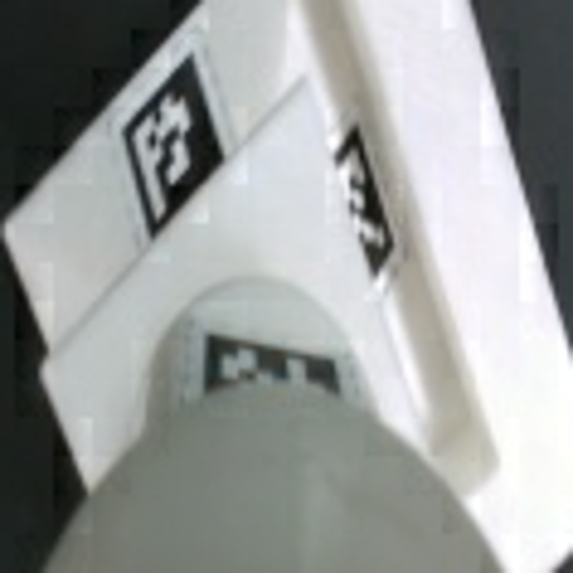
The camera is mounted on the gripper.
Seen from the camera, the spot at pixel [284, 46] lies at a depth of 17.6 centimeters.
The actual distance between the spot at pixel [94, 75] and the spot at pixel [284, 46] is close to 4.9 centimeters.
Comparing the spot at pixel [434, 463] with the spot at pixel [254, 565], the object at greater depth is the spot at pixel [434, 463].
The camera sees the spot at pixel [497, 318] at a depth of 17.6 centimeters.
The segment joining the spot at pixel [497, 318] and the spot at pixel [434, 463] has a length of 3.0 centimeters.
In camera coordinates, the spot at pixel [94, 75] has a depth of 19.0 centimeters.
